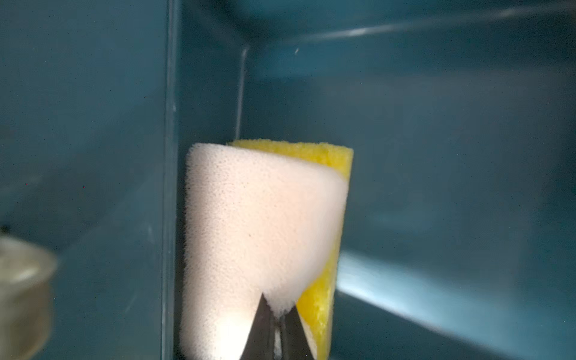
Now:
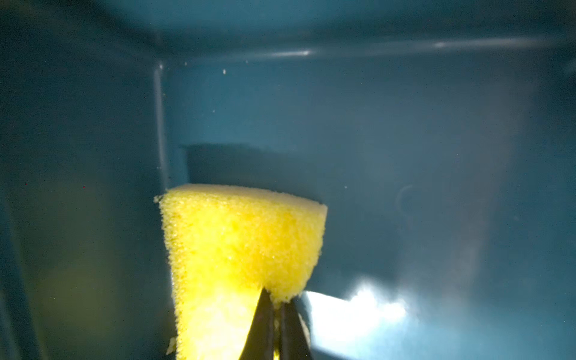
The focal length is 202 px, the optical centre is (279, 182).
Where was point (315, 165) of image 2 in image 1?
[366, 124]
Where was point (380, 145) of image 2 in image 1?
[424, 105]
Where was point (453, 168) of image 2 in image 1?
[491, 121]
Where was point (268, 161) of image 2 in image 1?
[326, 123]
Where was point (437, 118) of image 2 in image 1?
[476, 80]
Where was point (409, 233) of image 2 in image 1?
[448, 181]
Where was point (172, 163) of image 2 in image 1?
[246, 127]
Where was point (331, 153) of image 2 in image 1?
[381, 114]
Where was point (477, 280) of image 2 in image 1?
[515, 222]
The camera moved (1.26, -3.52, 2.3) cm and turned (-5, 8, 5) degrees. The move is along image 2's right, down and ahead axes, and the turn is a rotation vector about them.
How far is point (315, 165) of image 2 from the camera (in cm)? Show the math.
Same point in image 1: (366, 124)
Lens distortion: small
With the camera's turn undone = (366, 124) rotated by (5, -8, -5) degrees = (330, 102)
Disparity in y = 102 - 165 = -63 px
Pixels from centre = 102 - 182 = -80 px
Depth = (focal length * move down - pixels from centre * move ahead) / disparity = (202 * (-3.52) - (-80) * 2.3) / (-63) = (-711.04 - (-184)) / (-63) = -527.04 / (-63) = 8.4 cm
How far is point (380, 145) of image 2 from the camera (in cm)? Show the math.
Same point in image 1: (424, 105)
Lens distortion: small
With the camera's turn undone = (424, 105) rotated by (5, -8, -5) degrees = (382, 81)
Disparity in y = 81 - 145 = -64 px
Pixels from centre = 81 - 182 = -101 px
Depth = (focal length * move down - pixels from centre * move ahead) / disparity = (202 * (-3.52) - (-101) * 2.3) / (-64) = (-711.04 - (-232.3)) / (-64) = -478.74 / (-64) = 7.5 cm
